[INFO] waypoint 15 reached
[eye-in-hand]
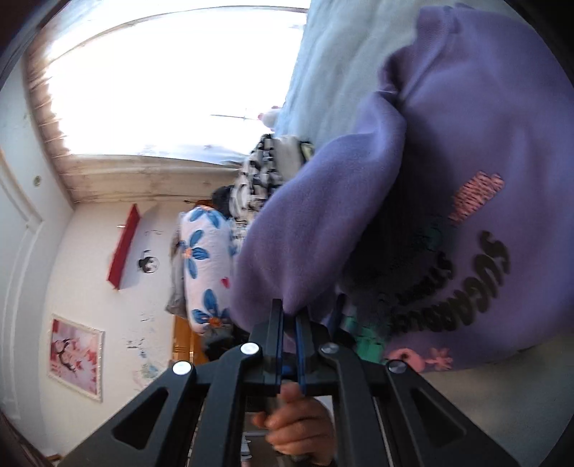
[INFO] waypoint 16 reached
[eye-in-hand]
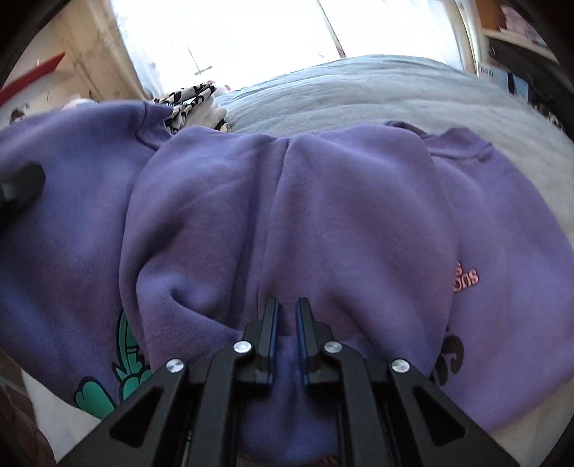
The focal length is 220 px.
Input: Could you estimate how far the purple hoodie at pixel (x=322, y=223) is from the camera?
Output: In this image, the depth of the purple hoodie at pixel (x=322, y=223) is roughly 4.7 inches.
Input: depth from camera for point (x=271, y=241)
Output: The camera is separated from point (x=271, y=241) by 4.9 inches.
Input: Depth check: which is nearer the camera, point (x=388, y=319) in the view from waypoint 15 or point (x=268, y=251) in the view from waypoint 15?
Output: In the comparison between point (x=388, y=319) in the view from waypoint 15 and point (x=268, y=251) in the view from waypoint 15, the closer to the camera is point (x=268, y=251) in the view from waypoint 15.
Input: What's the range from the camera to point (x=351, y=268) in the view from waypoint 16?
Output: The image puts point (x=351, y=268) in the view from waypoint 16 at a depth of 4.1 inches.
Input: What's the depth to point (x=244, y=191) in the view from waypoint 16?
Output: The z-distance from the camera to point (x=244, y=191) in the view from waypoint 16 is 5.4 inches.
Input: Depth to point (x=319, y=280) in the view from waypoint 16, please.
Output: Point (x=319, y=280) in the view from waypoint 16 has a depth from the camera of 4.4 inches.
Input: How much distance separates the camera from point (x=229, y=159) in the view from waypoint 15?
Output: Point (x=229, y=159) in the view from waypoint 15 lies at roughly 53.9 inches from the camera.
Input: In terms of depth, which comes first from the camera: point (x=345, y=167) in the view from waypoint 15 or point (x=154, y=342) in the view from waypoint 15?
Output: Out of point (x=345, y=167) in the view from waypoint 15 and point (x=154, y=342) in the view from waypoint 15, closest to the camera is point (x=345, y=167) in the view from waypoint 15.
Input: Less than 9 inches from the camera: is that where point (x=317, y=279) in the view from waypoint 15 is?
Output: yes
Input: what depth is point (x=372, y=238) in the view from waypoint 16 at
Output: The distance between the camera and point (x=372, y=238) in the view from waypoint 16 comes out to 4.2 inches.
